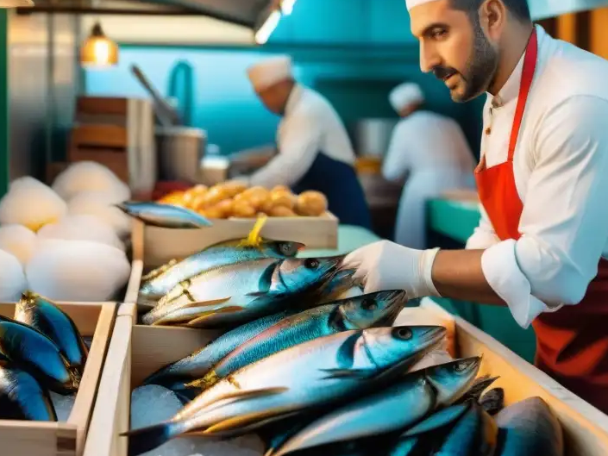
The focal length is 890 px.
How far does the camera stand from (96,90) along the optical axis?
1066 cm

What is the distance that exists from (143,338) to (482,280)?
82 centimetres

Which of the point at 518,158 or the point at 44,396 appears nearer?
the point at 44,396

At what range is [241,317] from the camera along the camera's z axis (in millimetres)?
2053

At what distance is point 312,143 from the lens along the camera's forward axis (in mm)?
6690

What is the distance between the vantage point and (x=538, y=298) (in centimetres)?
206

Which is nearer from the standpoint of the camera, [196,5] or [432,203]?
[196,5]

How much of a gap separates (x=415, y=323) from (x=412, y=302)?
56.2 inches

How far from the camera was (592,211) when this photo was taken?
1972mm

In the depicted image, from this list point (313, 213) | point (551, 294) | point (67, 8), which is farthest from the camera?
point (67, 8)

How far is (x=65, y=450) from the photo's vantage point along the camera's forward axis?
141cm

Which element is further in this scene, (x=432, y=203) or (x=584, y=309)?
(x=432, y=203)

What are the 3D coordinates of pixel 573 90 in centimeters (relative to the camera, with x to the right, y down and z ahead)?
(62, -32, 204)

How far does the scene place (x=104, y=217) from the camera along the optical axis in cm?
427

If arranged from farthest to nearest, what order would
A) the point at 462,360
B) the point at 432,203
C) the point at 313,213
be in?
the point at 432,203
the point at 313,213
the point at 462,360

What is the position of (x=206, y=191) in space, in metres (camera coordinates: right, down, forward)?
(-0.53, -0.20, 4.81)

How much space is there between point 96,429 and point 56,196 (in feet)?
9.70

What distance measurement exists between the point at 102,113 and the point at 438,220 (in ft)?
12.5

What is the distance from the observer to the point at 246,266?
2.11m

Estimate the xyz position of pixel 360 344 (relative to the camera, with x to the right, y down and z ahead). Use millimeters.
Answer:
(97, 202, 1538)

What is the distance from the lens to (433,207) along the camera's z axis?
8.86m

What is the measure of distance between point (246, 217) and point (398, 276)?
193 cm

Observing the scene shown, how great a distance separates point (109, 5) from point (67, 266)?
23.3 ft
